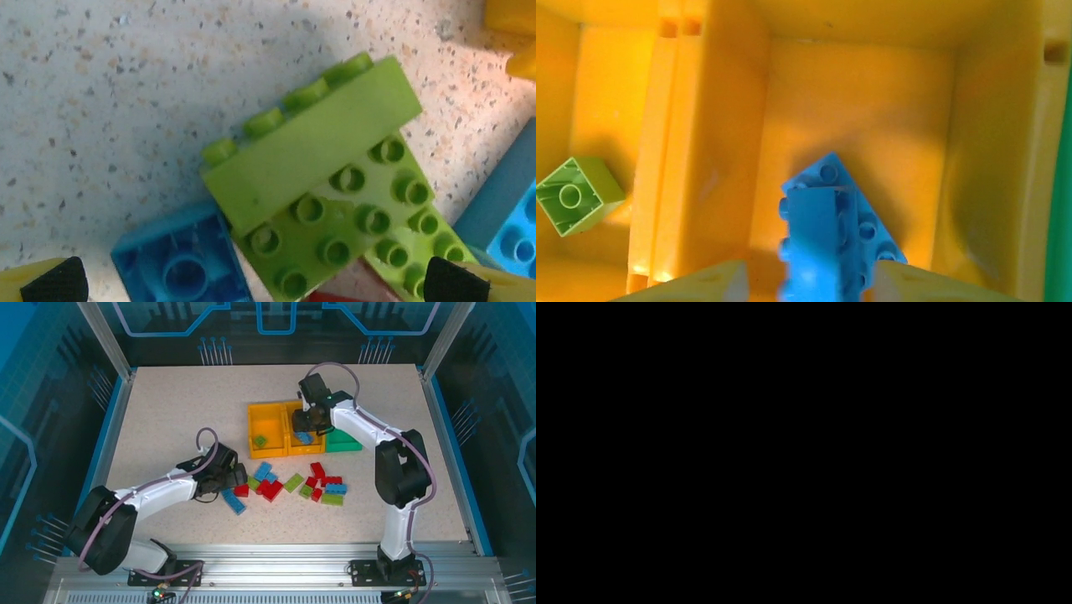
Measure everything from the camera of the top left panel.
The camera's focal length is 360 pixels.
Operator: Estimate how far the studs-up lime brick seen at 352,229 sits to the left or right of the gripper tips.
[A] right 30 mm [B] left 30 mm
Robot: [A] right 30 mm
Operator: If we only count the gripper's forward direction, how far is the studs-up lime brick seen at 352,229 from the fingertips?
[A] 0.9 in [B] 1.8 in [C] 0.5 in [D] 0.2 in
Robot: [A] 0.9 in
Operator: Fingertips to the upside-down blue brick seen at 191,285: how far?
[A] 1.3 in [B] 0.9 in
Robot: [B] 0.9 in
